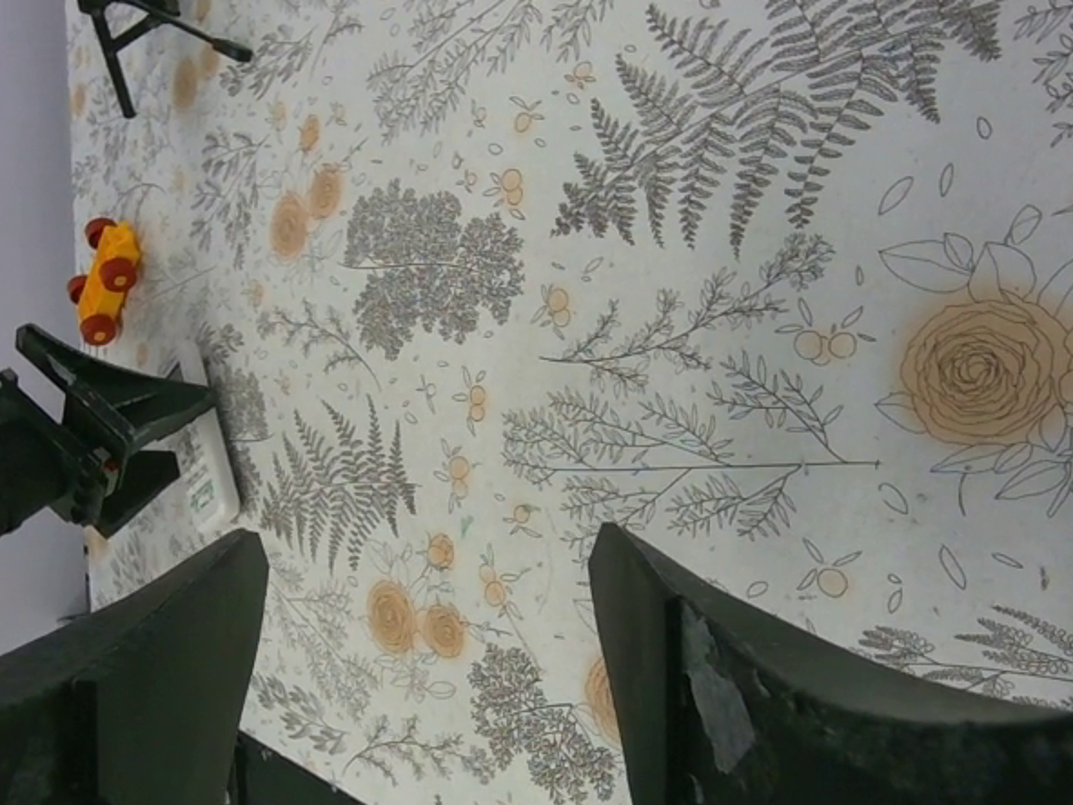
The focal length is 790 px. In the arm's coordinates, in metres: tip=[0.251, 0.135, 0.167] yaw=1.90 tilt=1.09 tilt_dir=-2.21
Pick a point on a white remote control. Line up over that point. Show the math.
White remote control: pixel (207, 486)
Where the gripper would land: (800, 478)
Gap right in the image ≈ -0.416 m
Gap up in the image ≈ -0.033 m
Image right, in the arm's axes = (cos(yaw), sin(yaw)) = (cos(1.90), sin(1.90)) = (-0.323, 0.946)
Image up, in the arm's axes = (-sin(yaw), cos(yaw)) = (-0.946, -0.323)
Move = gap right * image right + gap up * image up = -0.416 * (-0.323, 0.946) + (-0.033) * (-0.946, -0.323) = (0.166, -0.383) m
New position = tip + move = (0.251, 0.135) + (0.166, -0.383) = (0.417, -0.248) m
Length of the move = sqrt(0.166^2 + (-0.383)^2) = 0.417 m
Already lined up (within 0.02 m)? 0.417 >= 0.02, so no
